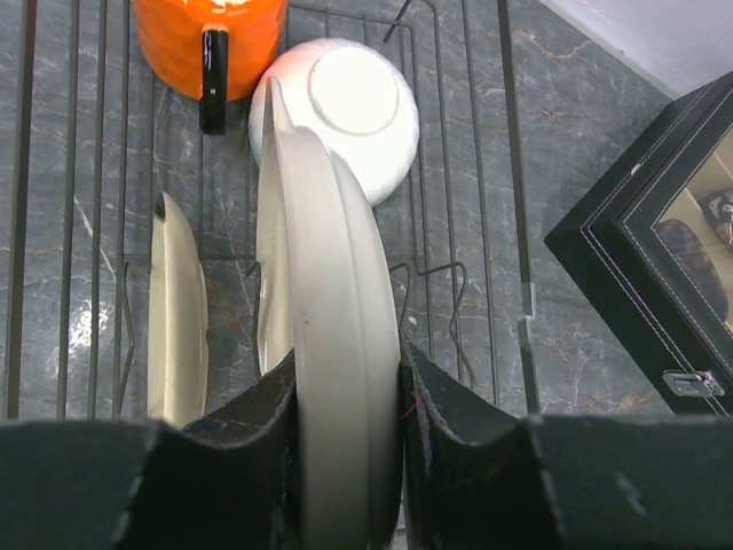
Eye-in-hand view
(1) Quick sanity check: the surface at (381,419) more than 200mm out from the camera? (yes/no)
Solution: no
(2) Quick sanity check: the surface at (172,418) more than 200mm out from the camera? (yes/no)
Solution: no
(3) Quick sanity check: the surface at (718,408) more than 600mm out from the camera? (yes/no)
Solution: no
